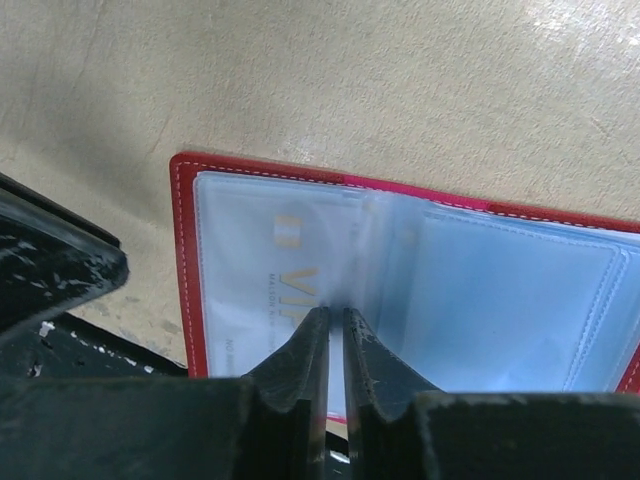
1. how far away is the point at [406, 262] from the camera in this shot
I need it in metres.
0.136 metres.
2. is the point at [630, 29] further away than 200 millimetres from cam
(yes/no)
No.
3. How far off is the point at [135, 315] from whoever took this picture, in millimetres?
Maybe 187 millimetres.
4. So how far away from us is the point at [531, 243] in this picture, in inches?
Close to 4.7 inches.
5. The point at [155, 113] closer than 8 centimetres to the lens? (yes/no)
No.
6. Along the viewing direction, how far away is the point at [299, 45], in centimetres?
About 12.3 centimetres.
